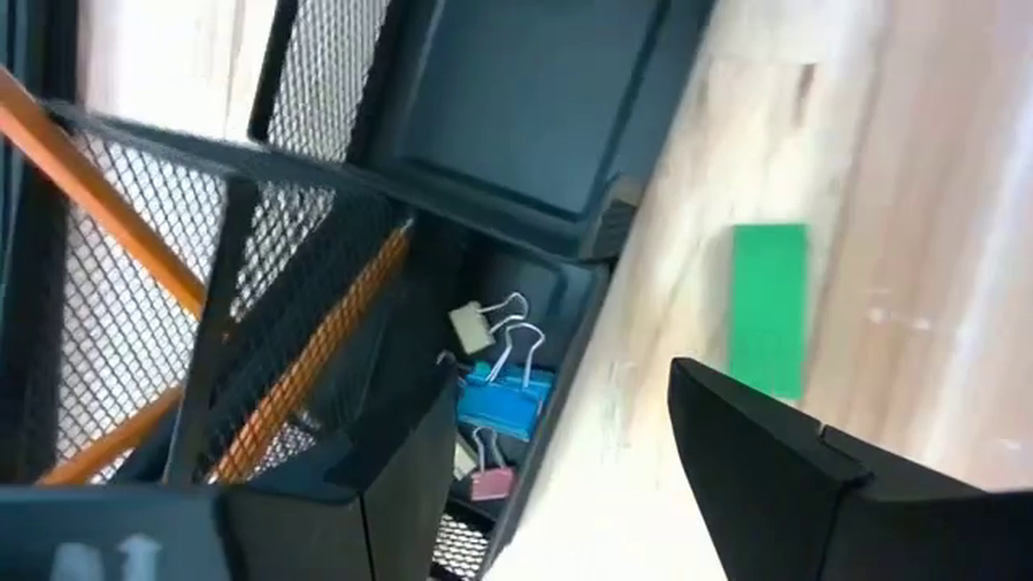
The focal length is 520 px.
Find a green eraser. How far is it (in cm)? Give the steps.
Location: (767, 307)
Edges: (732, 310), (804, 313)
Size in pixels = √((804 - 732)² + (313 - 310)²) = 72 px
True size ≈ 1.9 cm
Depth = focal length · true size / size in pixels = 520 · 1.9 / 72 = 13.7 cm
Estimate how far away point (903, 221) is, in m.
0.14
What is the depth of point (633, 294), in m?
0.16
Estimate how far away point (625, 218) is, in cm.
15.3
